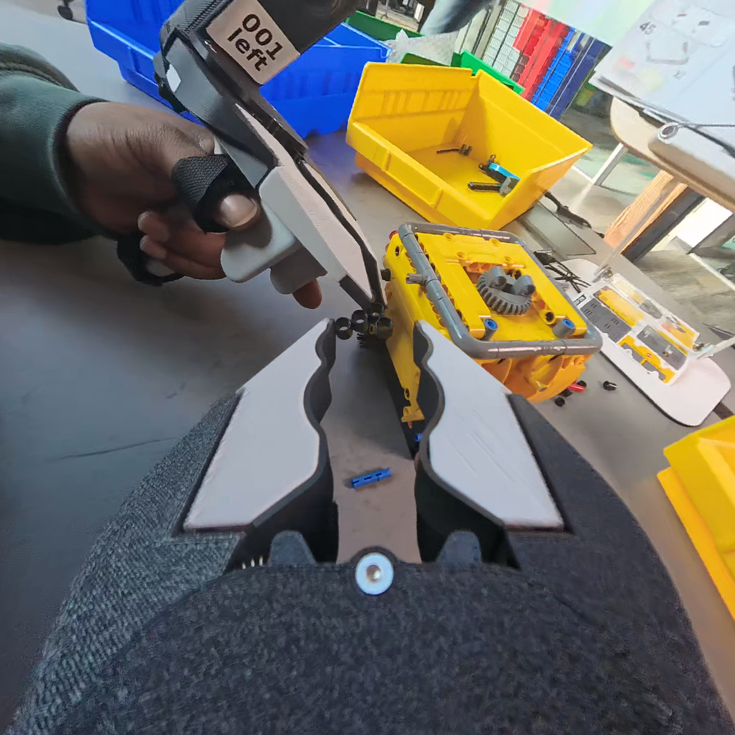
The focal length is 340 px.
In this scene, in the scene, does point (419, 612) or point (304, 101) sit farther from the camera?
point (304, 101)

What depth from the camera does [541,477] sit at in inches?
2.77

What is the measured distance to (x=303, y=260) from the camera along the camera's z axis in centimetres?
18.4

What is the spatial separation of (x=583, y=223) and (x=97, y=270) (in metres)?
0.666

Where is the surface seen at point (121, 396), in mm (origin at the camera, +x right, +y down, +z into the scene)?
(-133, 15, 188)

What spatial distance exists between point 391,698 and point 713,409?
1.520 ft

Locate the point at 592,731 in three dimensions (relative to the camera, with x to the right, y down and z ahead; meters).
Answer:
(0.025, 0.041, 0.039)

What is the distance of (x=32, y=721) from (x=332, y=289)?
267 millimetres

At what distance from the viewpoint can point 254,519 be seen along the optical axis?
6.5cm

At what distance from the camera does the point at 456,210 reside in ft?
1.163

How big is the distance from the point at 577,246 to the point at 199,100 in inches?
21.12

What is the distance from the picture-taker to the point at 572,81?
3.597 metres

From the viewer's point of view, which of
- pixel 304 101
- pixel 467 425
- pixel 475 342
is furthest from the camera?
pixel 304 101

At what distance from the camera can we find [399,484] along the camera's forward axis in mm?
201

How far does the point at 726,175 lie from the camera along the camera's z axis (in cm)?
24.5

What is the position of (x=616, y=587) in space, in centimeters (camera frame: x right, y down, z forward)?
(4.0, 3.5, 5.4)

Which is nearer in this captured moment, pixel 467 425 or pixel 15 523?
pixel 467 425

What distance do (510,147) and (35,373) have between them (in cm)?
64.0

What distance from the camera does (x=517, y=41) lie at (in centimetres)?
394.3

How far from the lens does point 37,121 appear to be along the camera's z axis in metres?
0.163

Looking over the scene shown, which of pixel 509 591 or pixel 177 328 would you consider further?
pixel 177 328

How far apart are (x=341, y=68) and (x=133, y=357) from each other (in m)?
0.432

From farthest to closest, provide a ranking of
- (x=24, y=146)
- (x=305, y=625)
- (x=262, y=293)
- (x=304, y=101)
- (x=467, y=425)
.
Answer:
(x=304, y=101) > (x=262, y=293) > (x=24, y=146) > (x=467, y=425) > (x=305, y=625)
